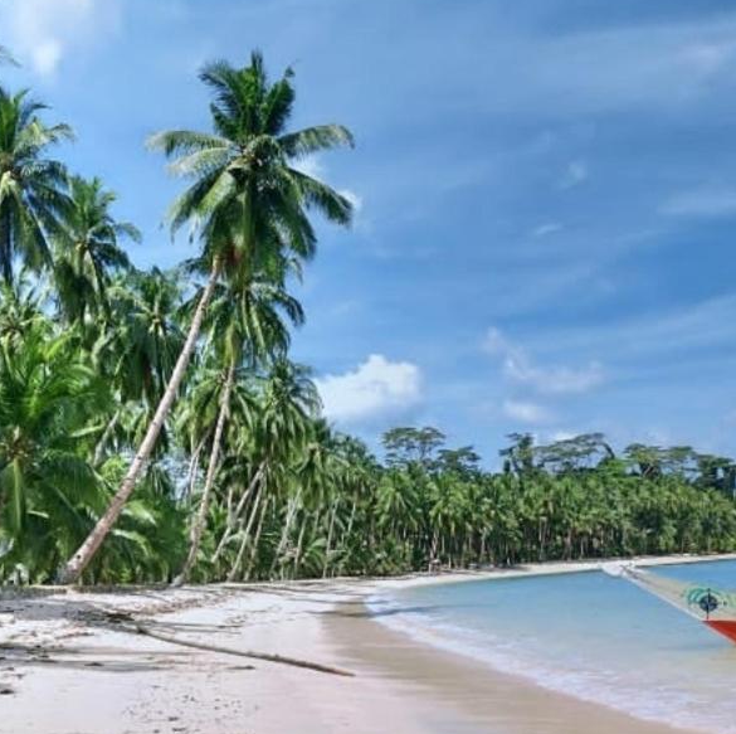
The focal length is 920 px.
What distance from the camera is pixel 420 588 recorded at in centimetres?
5471

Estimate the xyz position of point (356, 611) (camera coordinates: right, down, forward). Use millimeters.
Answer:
(-394, 8308, 31398)

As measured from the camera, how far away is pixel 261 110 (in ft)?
80.8

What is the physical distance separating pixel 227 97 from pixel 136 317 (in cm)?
1047

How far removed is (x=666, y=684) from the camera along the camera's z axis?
45.0ft

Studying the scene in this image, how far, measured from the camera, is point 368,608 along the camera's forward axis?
33226 mm

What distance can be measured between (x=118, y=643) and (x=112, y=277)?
2285cm

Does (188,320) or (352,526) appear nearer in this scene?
(188,320)

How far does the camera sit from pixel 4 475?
62.0 feet

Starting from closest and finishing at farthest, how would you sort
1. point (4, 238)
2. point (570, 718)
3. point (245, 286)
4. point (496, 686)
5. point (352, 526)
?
1. point (570, 718)
2. point (496, 686)
3. point (4, 238)
4. point (245, 286)
5. point (352, 526)

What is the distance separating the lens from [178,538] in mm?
30468

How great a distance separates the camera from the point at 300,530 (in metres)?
66.5

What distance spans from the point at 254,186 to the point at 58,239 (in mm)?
5978

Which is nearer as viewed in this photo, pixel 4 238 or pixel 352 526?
pixel 4 238

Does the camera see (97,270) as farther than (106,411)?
Yes

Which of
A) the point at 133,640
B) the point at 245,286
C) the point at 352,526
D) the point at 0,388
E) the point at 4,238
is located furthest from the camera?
the point at 352,526

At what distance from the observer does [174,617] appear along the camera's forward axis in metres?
21.1

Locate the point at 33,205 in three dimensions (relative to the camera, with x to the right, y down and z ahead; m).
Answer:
(-9.06, -4.36, 24.61)

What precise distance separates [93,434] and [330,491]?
33205mm

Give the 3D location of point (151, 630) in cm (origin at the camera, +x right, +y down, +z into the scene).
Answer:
(-410, 498, 1738)

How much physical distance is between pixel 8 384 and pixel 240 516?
33.7 meters

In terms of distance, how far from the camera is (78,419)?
65.9 ft

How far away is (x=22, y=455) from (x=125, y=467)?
42.4 feet
